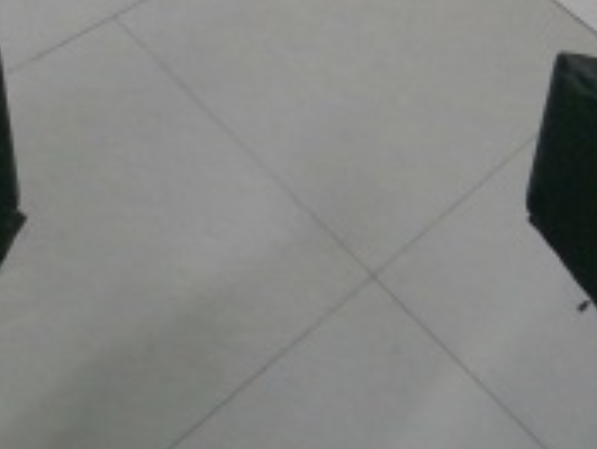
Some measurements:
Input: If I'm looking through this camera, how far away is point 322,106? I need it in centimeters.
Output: About 17.6 centimeters.
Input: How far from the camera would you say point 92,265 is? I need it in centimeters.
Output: About 14.7 centimeters.
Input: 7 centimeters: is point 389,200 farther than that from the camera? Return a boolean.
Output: True
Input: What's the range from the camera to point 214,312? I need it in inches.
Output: About 5.8 inches.
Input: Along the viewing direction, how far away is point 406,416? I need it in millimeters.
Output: About 143 millimeters.
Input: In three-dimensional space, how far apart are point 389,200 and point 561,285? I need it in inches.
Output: About 1.6 inches.
